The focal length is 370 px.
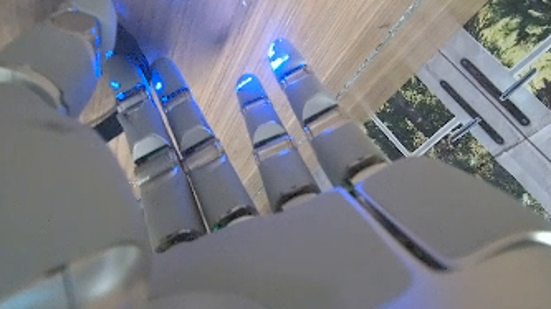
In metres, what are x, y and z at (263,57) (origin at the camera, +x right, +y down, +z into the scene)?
(-0.010, -0.063, 0.257)

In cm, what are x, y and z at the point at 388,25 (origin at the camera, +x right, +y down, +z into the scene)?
(10.7, -11.7, 37.1)

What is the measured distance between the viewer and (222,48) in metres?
0.216

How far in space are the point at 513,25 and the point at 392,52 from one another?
0.212 meters

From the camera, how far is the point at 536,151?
588 millimetres

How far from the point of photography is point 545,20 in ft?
1.732

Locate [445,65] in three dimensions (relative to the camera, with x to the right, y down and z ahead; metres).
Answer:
(0.269, -0.135, 0.630)

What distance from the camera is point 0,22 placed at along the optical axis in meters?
0.113

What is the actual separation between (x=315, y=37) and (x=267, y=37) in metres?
0.061

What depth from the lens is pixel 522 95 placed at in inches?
22.66

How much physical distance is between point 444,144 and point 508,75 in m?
0.144

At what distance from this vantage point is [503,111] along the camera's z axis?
0.599 meters

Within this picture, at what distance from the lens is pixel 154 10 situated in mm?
155

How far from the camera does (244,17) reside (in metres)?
0.203

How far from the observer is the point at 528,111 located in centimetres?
57.7
